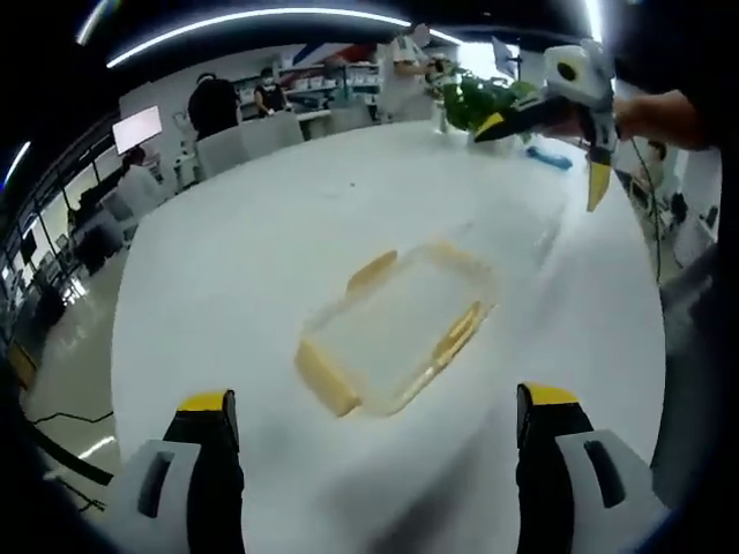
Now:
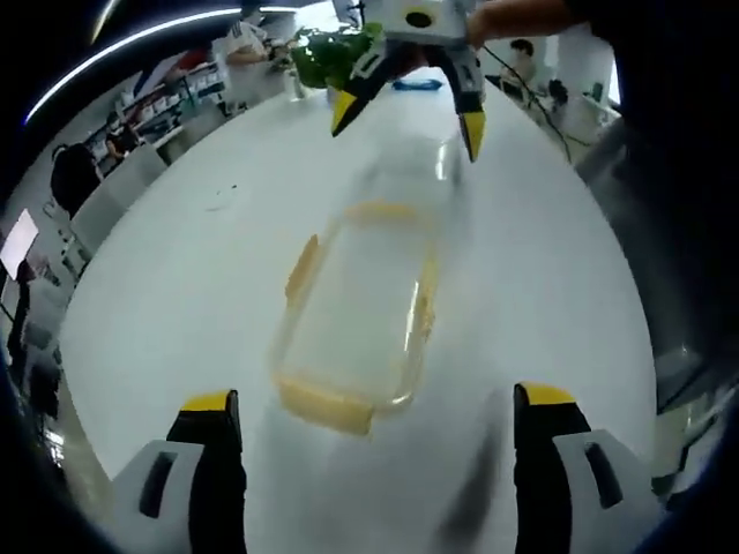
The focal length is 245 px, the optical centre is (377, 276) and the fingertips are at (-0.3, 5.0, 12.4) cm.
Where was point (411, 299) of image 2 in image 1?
[442, 334]
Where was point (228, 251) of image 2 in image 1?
[323, 232]
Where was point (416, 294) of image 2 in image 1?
[447, 332]
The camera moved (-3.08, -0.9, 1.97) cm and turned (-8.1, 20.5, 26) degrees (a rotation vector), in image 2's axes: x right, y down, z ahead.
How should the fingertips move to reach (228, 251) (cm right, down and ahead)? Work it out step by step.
Match in image 1: (323, 232)
Lens distortion: too large to triangulate
Estimated depth ~ 24.1 cm
Right of the camera ~ -17.0 cm
Down from the camera ~ -2.9 cm
Offset = (right, down, depth) - fingertips = (-17.0, -2.9, 24.1) - (-0.3, 5.0, 12.4) = (-16.7, -7.9, 11.7) cm
Would the fingertips close on that exact spot? no
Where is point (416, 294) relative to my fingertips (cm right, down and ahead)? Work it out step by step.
Match in image 1: (447, 332)
Lens distortion: too large to triangulate
Estimated depth ~ 18.8 cm
Right of the camera = (x - centre x) * depth / focal length = (416 - 377) * 18.8 / 245 = 3.0 cm
Down from the camera = (y - centre y) * depth / focal length = (294 - 276) * 18.8 / 245 = 1.4 cm
Offset = (right, down, depth) - fingertips = (3.0, 1.4, 18.8) - (-0.3, 5.0, 12.4) = (3.3, -3.6, 6.4) cm
Would the fingertips close on that exact spot? no
